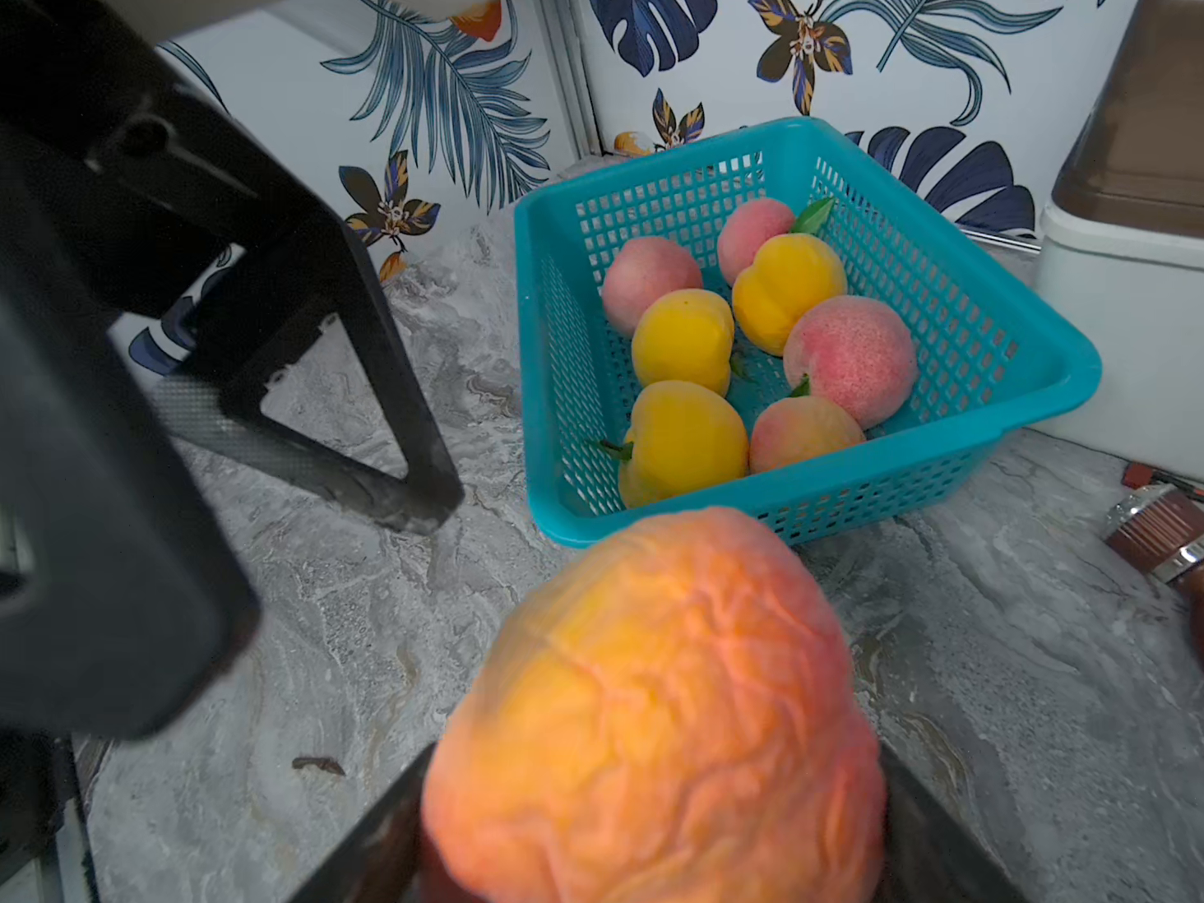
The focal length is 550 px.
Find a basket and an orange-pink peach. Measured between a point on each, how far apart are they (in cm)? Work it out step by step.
Basket: pixel (1008, 369), depth ≈ 28.1 cm
Orange-pink peach: pixel (849, 344), depth ≈ 32.5 cm
Difference in the image plane ≈ 6.9 cm
Depth difference = 32.5 - 28.1 = 4.4 cm
Distance = √(difference in the image plane² + depth difference²) = √(6.9² + 4.4²) = 8.2 cm
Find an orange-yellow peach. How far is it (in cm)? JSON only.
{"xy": [652, 808], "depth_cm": 7.1}
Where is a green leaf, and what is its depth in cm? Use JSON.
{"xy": [817, 215], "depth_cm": 41.6}
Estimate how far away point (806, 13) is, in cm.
51.4
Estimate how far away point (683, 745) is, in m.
0.073
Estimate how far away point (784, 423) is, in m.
0.301
